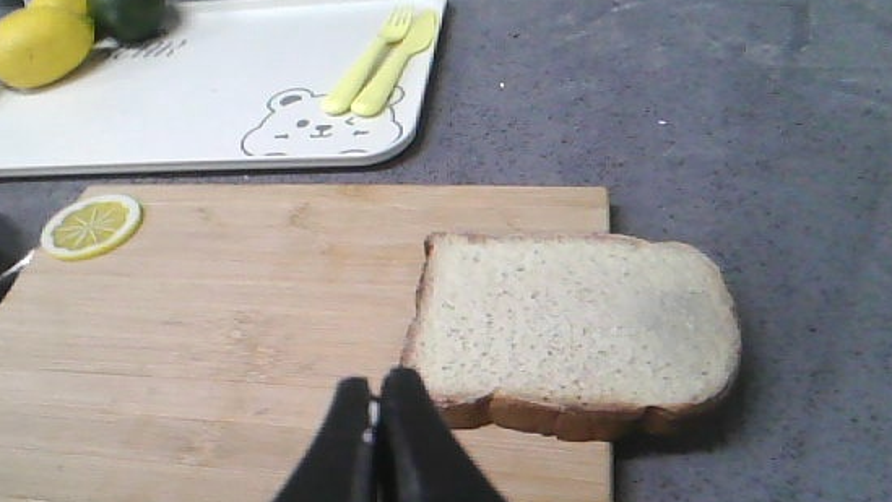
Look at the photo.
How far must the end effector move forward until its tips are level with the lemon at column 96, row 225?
0.346 meters
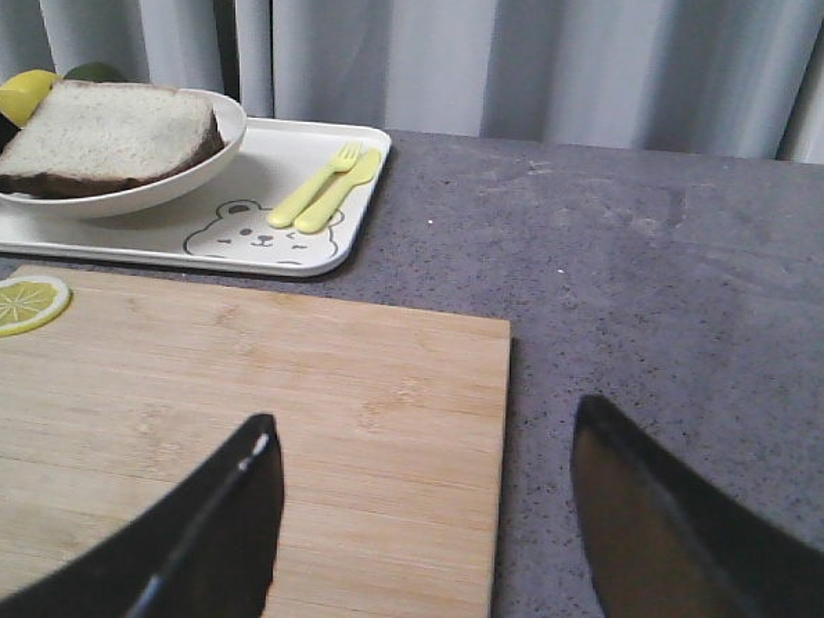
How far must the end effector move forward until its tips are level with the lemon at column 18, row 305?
0.279 meters
